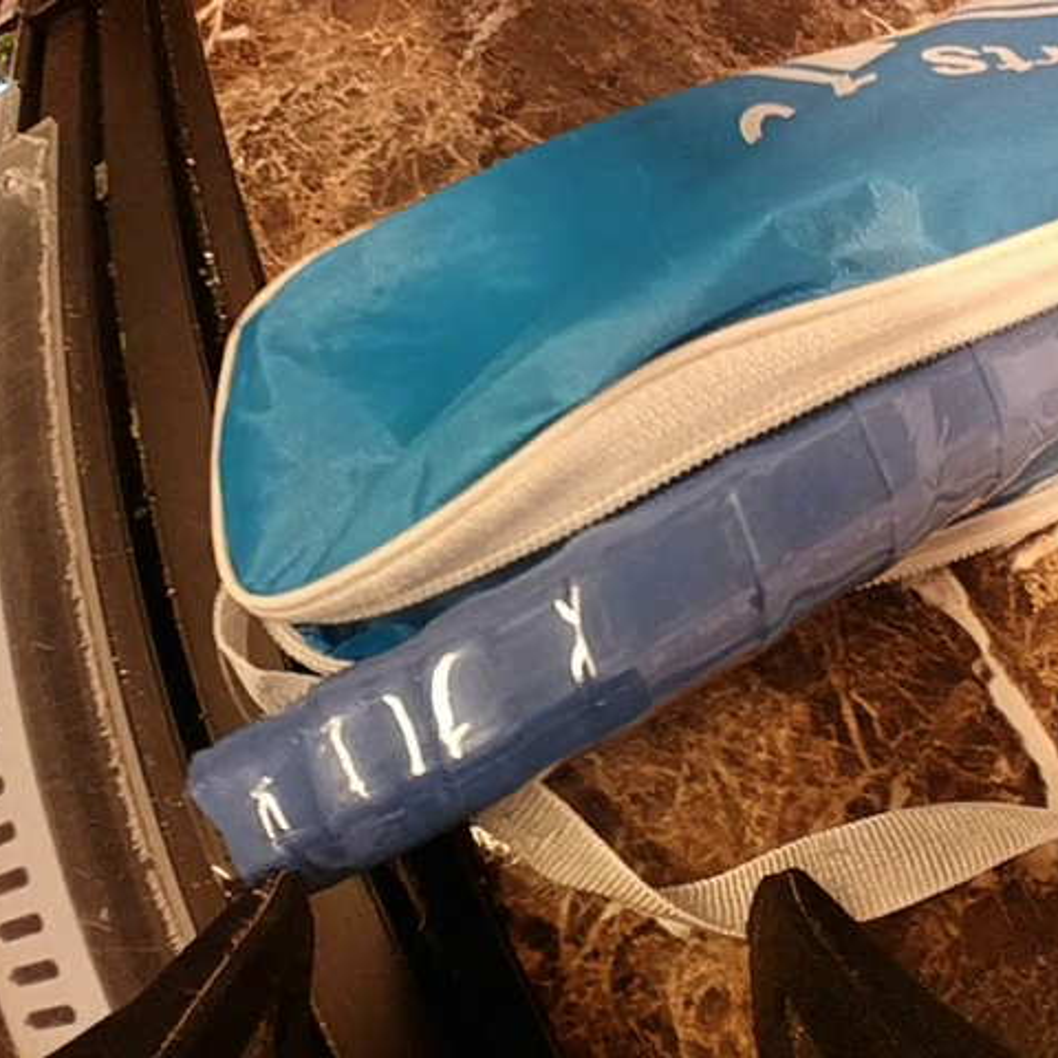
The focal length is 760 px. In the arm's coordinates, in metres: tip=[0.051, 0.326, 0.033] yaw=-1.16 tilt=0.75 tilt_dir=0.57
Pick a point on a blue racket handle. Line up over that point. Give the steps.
Blue racket handle: at (657, 596)
Spot straight below the gripper: (552, 885)
Gap right in the picture ≈ 0.017 m
Gap up in the picture ≈ 0.042 m
Picture right, in the arm's axes = (cos(yaw), sin(yaw)) = (cos(-1.16), sin(-1.16)) = (0.399, -0.917)
Picture up, in the arm's axes = (-sin(yaw), cos(yaw)) = (0.917, 0.399)
Move = gap right * picture right + gap up * picture up = 0.017 * (0.399, -0.917) + 0.042 * (0.917, 0.399) = (0.045, 0.001) m
New position = tip + move = (0.051, 0.326) + (0.045, 0.001) = (0.096, 0.327) m
Distance to move = sqrt(0.045^2 + 0.001^2) = 0.045 m
Lined up before moving (within 0.02 m)? 0.045 >= 0.02, so no
